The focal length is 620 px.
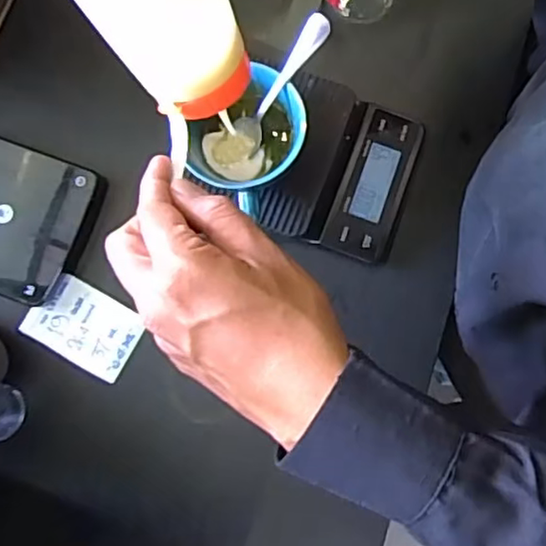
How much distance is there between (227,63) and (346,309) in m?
0.24

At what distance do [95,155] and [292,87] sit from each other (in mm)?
194

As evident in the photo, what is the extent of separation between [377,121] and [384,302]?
15.1cm

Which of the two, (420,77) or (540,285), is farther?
(420,77)

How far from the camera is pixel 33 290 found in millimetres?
525

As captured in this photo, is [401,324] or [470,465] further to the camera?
[401,324]

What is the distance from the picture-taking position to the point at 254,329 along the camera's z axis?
284mm

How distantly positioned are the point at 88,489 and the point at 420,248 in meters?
0.33

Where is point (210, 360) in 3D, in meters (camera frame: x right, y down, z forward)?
(-0.028, 0.039, 0.299)

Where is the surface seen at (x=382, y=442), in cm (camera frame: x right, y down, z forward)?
(4.8, 7.2, 27.4)

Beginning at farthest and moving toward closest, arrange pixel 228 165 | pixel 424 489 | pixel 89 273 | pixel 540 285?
pixel 89 273
pixel 228 165
pixel 540 285
pixel 424 489

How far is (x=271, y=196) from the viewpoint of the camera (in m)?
0.49

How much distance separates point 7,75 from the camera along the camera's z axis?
544 millimetres

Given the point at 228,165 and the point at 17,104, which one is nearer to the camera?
the point at 228,165

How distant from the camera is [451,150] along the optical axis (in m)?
0.51

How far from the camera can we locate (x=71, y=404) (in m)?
0.56

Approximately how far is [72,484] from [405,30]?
46.5 centimetres

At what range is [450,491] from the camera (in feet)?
0.89

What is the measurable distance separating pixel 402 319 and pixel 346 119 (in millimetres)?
169

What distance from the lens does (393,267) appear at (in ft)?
1.68

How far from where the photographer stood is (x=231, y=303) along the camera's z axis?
0.28m

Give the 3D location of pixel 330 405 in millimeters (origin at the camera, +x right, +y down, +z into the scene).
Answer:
(26, 56, 276)

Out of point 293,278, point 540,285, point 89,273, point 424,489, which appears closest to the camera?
point 424,489
